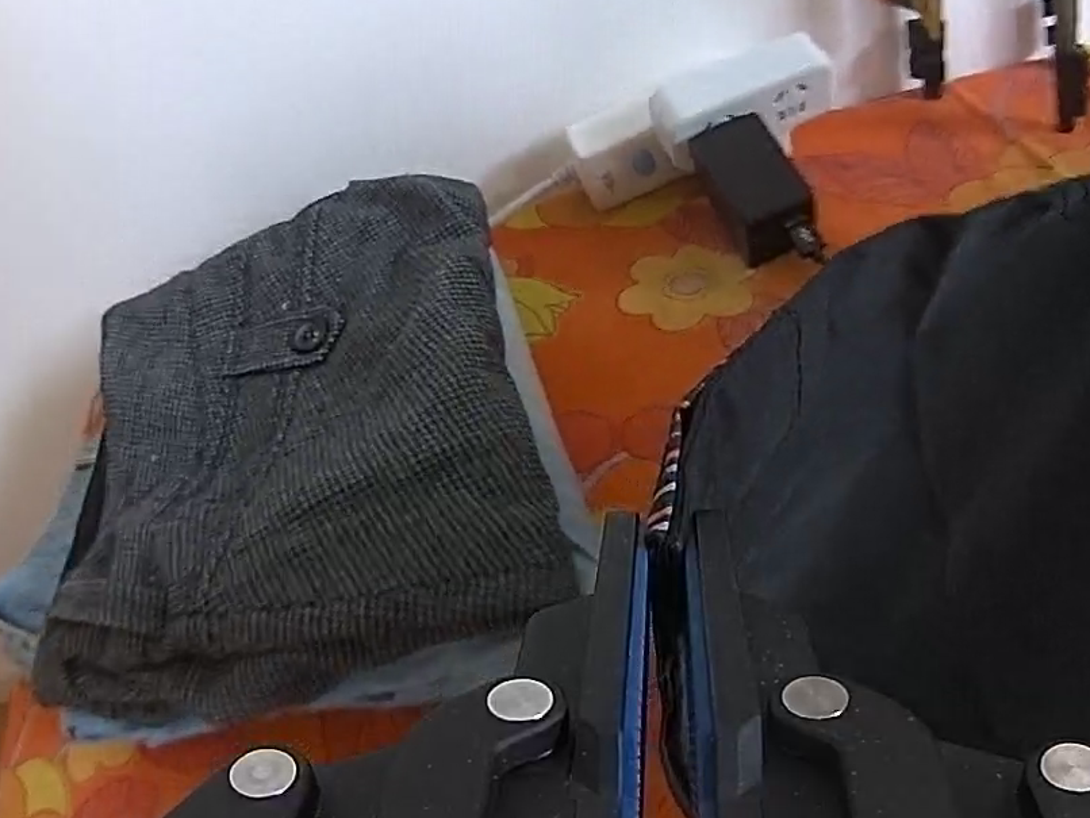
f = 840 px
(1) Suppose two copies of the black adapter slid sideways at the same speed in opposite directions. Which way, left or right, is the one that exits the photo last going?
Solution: left
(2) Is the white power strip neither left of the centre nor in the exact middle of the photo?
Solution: yes
